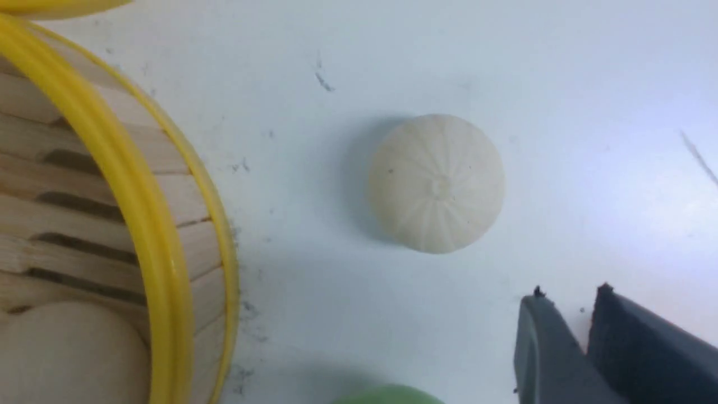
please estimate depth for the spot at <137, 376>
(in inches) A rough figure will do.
around 7 inches
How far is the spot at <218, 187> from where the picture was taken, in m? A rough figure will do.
around 0.21 meters
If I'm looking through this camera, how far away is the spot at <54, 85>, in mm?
around 148 millimeters
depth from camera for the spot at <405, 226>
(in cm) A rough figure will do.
around 18 centimeters
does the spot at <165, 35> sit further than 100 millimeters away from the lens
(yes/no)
yes
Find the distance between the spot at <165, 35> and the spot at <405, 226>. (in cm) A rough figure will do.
around 13 centimeters
